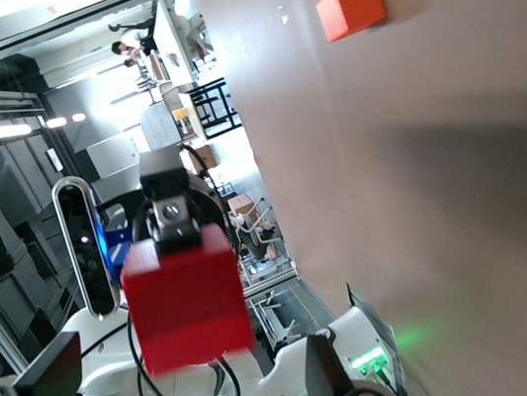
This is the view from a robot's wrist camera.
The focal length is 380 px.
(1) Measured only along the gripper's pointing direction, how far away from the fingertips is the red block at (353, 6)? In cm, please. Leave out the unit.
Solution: 27.5
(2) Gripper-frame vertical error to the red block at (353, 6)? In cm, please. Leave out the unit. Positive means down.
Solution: -24.2
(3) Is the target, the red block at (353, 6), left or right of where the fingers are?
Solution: right
